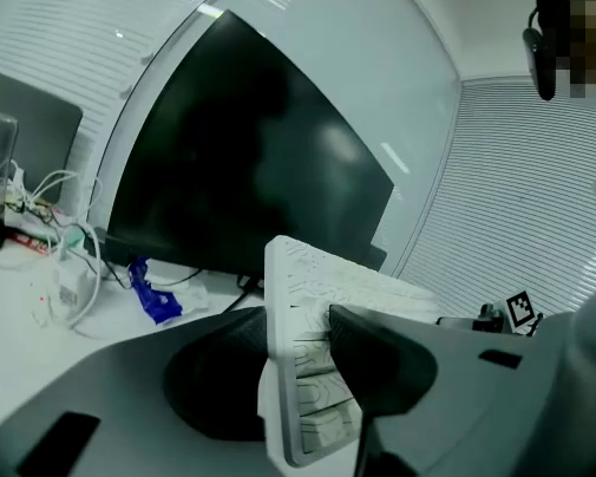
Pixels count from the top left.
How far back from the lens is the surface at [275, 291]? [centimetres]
10.5 cm
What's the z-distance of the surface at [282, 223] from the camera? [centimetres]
36.7 cm
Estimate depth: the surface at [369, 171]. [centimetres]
48.1 cm
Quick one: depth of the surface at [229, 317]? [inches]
3.2 in
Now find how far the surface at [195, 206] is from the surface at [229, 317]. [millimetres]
234 mm
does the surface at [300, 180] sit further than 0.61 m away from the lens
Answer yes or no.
no
